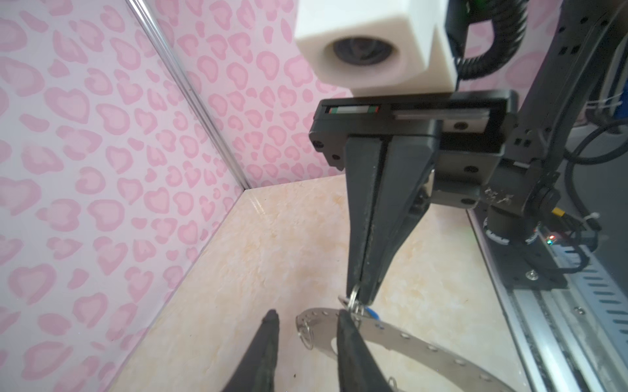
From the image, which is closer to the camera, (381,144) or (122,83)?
(381,144)

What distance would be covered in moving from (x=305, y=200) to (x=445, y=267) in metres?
0.41

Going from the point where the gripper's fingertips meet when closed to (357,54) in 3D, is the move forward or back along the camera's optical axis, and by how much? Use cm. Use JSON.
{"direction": "back", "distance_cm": 1.8}

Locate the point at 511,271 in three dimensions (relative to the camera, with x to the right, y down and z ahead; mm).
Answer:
(318, 110, 339)

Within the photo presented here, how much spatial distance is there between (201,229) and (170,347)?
0.33m

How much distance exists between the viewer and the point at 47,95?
1.477 ft

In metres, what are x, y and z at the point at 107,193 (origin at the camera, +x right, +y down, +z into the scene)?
(-0.470, -0.005, 0.521)

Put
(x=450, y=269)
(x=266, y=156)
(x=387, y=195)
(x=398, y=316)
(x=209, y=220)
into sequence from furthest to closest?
1. (x=266, y=156)
2. (x=209, y=220)
3. (x=450, y=269)
4. (x=398, y=316)
5. (x=387, y=195)

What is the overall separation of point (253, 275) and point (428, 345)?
1.615 ft

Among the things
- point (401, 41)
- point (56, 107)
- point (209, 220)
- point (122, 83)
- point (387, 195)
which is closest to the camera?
point (401, 41)

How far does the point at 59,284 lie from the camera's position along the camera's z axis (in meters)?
0.43

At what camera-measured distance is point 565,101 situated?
26.1 centimetres

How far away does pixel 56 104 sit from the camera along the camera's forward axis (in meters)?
0.46

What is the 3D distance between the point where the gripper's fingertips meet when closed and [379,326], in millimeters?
41

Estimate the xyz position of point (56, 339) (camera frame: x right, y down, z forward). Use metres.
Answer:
(-0.479, 0.259, 0.421)

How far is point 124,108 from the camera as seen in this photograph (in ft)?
1.88

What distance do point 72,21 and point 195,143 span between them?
1.185 feet

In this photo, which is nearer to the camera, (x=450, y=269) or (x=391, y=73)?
(x=391, y=73)

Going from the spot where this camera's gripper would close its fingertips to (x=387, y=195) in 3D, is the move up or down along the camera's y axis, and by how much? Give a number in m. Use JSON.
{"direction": "up", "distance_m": 0.051}

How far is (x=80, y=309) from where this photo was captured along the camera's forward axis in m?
0.46

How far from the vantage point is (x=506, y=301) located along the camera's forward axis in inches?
12.66

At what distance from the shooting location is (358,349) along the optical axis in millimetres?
70

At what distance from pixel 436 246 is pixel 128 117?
0.79 m

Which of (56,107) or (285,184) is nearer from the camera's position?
(56,107)

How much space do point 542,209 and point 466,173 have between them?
28.0cm

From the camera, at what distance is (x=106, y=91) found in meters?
0.54

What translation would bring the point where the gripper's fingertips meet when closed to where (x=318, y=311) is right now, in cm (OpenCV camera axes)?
(0.9, 1.4, 3.8)
